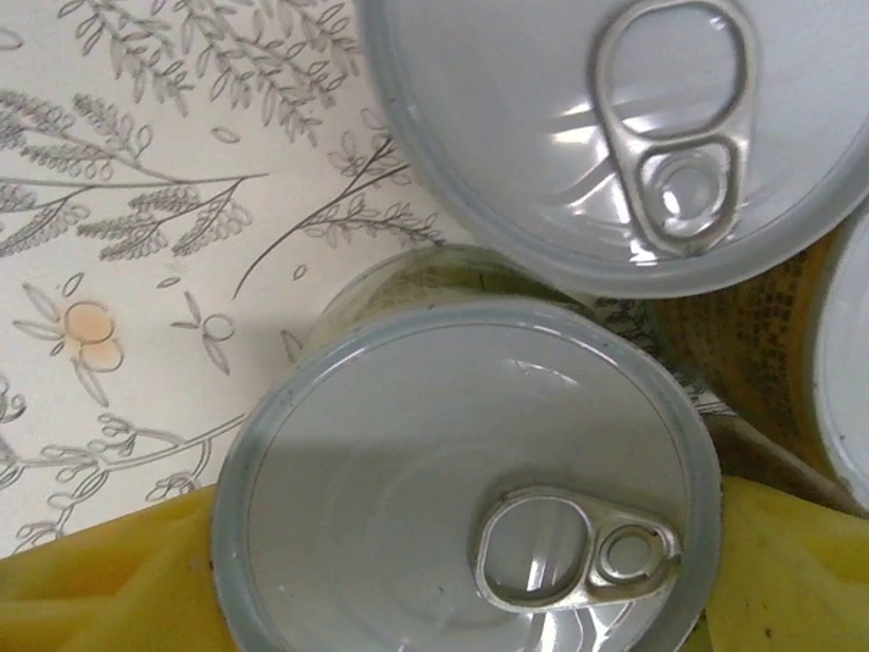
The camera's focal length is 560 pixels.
> Where the pull-tab lid at 643,130 is the reference, is the can at 475,475 right or left of it in the photo?
left
> If the gripper has to avoid the pull-tab lid at 643,130, which way should it move vertically in the image, up or down?
down
> Can you tell me whether the gripper should move up or down in the image to get closer to the can at 475,475?
up
